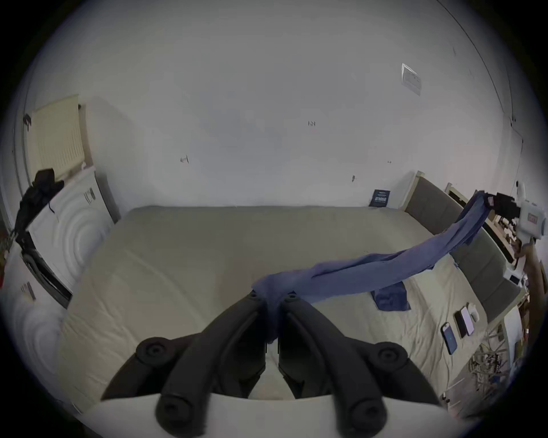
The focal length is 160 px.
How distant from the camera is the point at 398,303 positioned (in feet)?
1.414

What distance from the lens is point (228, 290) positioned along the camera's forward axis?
18.36 inches

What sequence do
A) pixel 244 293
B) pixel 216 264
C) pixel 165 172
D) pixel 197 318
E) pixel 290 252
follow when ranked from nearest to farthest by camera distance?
pixel 197 318 < pixel 244 293 < pixel 216 264 < pixel 290 252 < pixel 165 172

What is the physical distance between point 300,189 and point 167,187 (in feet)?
2.541

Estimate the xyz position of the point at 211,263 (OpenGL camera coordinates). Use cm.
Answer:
(-22.5, -15.8, -54.3)

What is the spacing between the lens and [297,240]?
0.690 meters

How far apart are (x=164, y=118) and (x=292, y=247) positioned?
86.7cm

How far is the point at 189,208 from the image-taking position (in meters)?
0.822

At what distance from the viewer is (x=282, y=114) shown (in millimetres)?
660

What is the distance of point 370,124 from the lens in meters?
0.711

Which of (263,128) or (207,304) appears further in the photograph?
(263,128)

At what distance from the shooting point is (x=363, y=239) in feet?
2.379

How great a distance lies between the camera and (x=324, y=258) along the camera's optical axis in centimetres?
61.2

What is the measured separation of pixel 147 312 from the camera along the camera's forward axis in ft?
1.115

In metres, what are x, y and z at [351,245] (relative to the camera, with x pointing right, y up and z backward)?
(0.354, -0.120, -0.681)

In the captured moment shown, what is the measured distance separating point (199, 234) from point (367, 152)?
102.1cm

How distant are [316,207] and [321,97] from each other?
2.008 feet

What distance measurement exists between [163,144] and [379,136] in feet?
3.974

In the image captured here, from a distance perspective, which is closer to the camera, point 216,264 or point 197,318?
point 197,318

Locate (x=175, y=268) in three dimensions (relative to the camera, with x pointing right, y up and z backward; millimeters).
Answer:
(-354, -175, -495)

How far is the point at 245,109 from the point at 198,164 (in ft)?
1.183

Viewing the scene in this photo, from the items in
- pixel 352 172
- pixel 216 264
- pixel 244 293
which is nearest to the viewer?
pixel 244 293

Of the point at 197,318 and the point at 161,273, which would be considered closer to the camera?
the point at 197,318
